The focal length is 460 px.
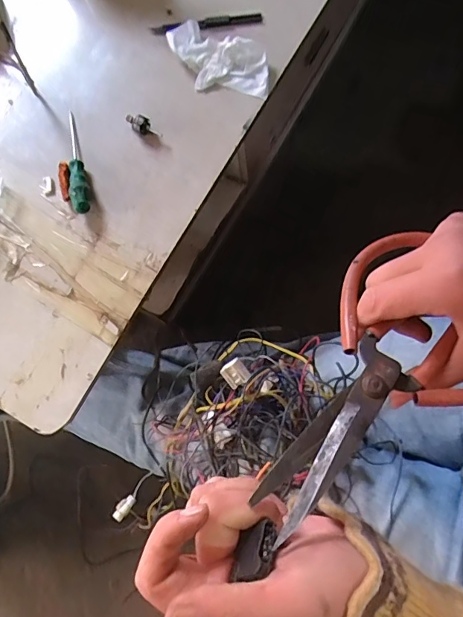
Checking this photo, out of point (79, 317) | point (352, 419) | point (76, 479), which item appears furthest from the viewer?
point (76, 479)

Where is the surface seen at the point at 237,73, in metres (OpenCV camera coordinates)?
(0.006, -0.271, 0.525)

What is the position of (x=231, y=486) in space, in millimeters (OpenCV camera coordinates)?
(0, 95, 244)

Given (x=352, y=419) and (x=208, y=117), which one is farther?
(x=208, y=117)

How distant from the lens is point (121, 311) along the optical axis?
1.566 feet

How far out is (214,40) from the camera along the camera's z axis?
52.3 cm

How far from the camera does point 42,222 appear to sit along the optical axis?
508 mm

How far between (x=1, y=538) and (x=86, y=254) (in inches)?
25.43

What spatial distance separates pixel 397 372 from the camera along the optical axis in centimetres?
25.3

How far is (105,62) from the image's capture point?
54.7 centimetres

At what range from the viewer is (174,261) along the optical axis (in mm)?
795

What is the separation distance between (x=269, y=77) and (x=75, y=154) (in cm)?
23.8

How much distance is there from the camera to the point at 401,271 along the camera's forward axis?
25.6 centimetres

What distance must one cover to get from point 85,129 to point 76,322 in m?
0.229

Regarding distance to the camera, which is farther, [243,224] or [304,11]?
[243,224]

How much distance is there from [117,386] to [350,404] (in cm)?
43.5

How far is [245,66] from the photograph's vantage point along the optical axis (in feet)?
1.716

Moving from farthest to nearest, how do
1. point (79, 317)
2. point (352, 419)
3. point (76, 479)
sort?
point (76, 479) > point (79, 317) > point (352, 419)

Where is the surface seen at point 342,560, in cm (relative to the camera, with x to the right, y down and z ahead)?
(5.1, 11.6, 21.0)

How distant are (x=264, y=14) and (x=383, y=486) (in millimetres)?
537

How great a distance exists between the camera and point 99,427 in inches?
24.16

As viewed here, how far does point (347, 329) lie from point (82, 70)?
0.479 m

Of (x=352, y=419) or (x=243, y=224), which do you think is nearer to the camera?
(x=352, y=419)
